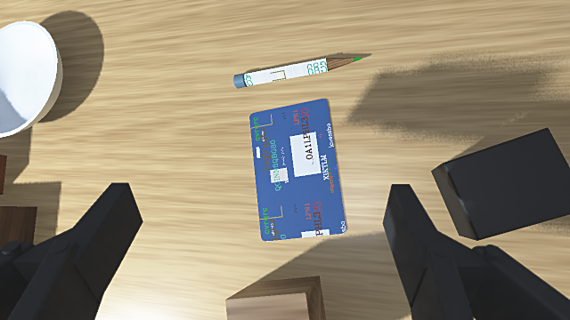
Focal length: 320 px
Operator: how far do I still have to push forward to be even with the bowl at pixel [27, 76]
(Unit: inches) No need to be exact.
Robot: ~7 in
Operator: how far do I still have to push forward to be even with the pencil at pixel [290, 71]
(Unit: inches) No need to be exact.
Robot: ~4 in
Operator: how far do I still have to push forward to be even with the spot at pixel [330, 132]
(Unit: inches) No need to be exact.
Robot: ~3 in
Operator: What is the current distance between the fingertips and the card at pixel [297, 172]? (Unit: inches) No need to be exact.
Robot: ~3 in
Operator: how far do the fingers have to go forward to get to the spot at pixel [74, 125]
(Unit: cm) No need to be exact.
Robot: ~13 cm
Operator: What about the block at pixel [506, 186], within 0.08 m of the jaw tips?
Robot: no
